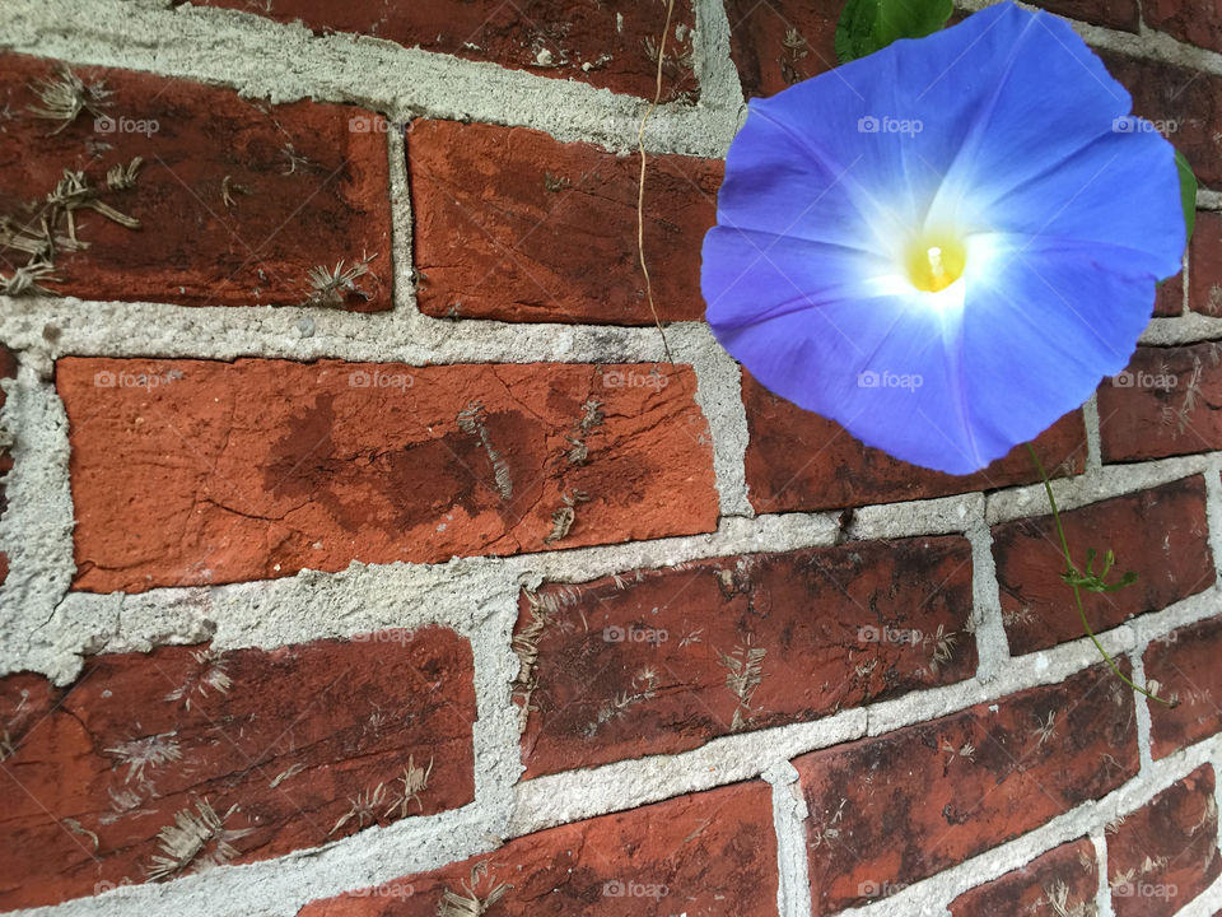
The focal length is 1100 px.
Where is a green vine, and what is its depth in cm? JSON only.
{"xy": [1088, 581], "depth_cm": 44.0}
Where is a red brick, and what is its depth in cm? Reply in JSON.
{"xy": [367, 465], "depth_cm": 33.0}
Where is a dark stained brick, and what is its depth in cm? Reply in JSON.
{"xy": [737, 645], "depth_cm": 38.3}
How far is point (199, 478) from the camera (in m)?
0.312
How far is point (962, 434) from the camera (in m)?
0.334
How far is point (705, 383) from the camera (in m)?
0.379
